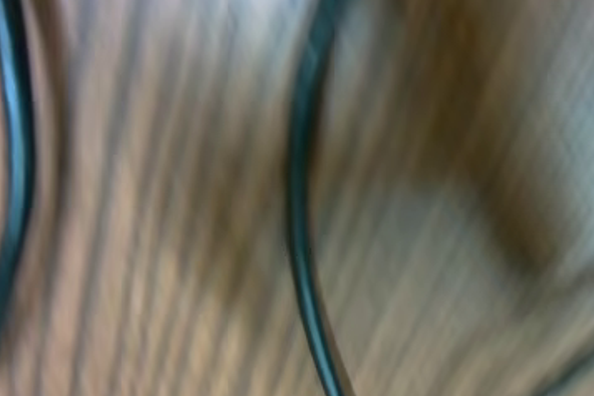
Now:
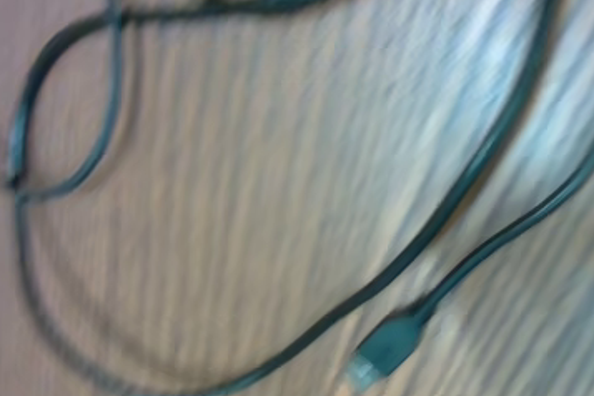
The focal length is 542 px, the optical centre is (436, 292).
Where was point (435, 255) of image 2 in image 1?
[30, 351]
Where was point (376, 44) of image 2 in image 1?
out of view
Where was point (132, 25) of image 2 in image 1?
out of view
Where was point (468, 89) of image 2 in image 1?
out of view
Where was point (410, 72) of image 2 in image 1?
out of view
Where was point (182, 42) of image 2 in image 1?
out of view
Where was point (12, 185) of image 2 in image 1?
out of view
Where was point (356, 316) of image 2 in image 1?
out of view
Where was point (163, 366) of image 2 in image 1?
out of view
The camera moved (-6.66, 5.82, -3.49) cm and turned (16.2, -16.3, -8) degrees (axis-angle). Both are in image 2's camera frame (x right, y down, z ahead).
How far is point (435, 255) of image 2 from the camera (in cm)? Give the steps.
In image 1: (30, 351)
Lens distortion: small
Without the rotation = (30, 351) rotated by (-16.2, 16.3, 8) degrees = (205, 450)
Shift in x = 205 - 435 = -230 px
Pixels from centre = 205 - 436 = -231 px
Depth = (focal length * move right - pixels from centre * move ahead) / shift = (542 * (-6.66) - (-231) * (-3.49)) / (-230) = (-3609.72 - 806.19) / (-230) = -4415.91 / (-230) = 19.2 cm
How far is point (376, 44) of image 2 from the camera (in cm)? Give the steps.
In image 1: out of view, so can't triangulate
Estimated depth ≈ 17.4 cm
